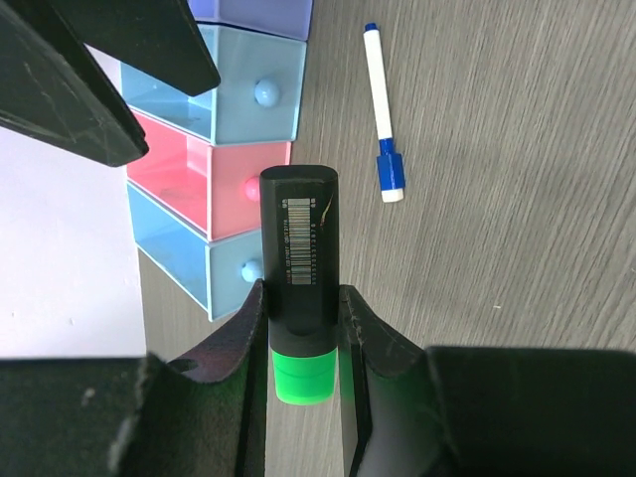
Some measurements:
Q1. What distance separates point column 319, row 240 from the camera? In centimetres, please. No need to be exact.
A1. Around 12 cm.

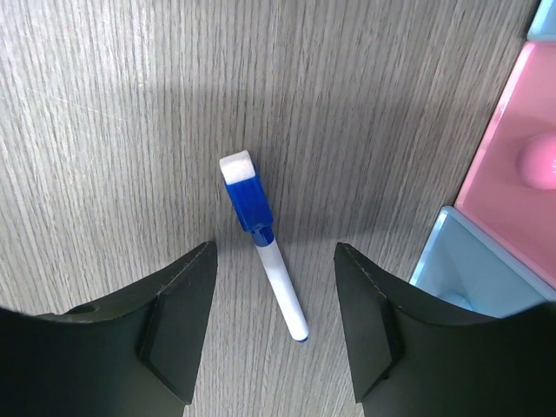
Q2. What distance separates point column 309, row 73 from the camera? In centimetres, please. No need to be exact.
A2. Around 12 cm.

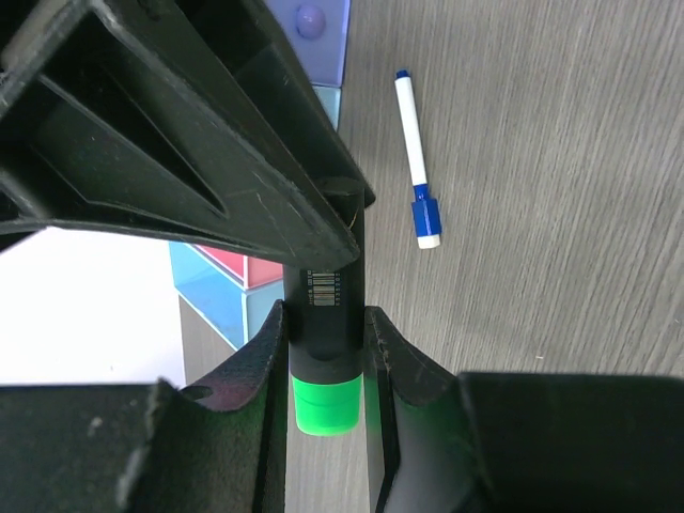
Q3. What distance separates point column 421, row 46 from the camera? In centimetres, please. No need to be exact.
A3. Around 25 cm.

